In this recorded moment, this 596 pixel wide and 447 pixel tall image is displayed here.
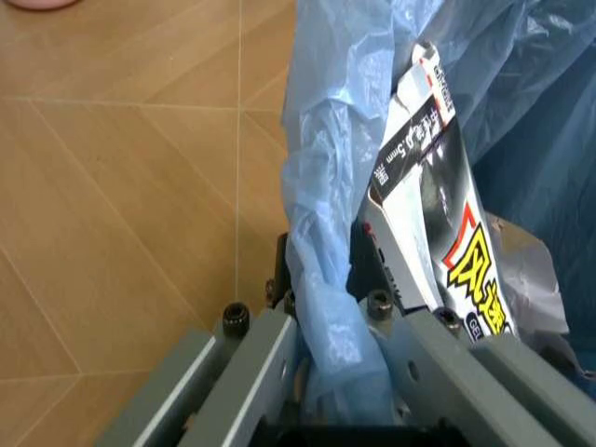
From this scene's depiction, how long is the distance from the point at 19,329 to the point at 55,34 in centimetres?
51.3

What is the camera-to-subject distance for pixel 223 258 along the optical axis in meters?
0.496

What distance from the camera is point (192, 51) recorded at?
70.2cm

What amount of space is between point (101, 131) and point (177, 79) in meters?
0.176

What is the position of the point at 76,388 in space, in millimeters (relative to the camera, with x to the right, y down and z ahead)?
(-283, 160, 393)

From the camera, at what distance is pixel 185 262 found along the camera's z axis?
19.07 inches

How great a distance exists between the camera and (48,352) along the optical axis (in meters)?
0.406

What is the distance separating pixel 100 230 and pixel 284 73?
0.460 m

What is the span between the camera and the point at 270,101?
26.18 inches

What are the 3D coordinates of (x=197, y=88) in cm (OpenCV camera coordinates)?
(-20.7, -22.4, 65.3)

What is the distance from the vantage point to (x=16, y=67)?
0.610 metres

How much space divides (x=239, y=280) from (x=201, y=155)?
213mm

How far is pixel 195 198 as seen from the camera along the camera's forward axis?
53.6 cm

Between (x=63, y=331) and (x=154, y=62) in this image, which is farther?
(x=154, y=62)

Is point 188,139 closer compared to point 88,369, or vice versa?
point 88,369

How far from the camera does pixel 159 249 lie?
48.8 centimetres

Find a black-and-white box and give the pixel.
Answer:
[438,223]

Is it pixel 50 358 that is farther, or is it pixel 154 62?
pixel 154 62
